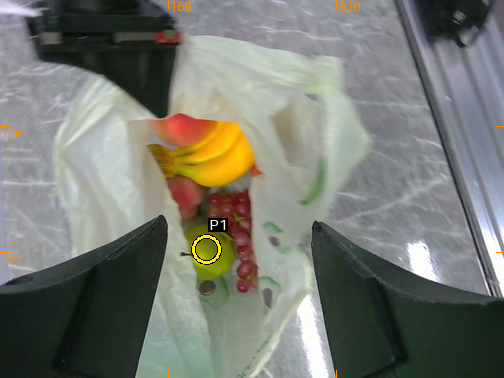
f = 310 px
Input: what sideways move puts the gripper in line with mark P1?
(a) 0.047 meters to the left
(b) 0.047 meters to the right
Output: a
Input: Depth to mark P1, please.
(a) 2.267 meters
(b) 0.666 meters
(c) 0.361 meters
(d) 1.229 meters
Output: c
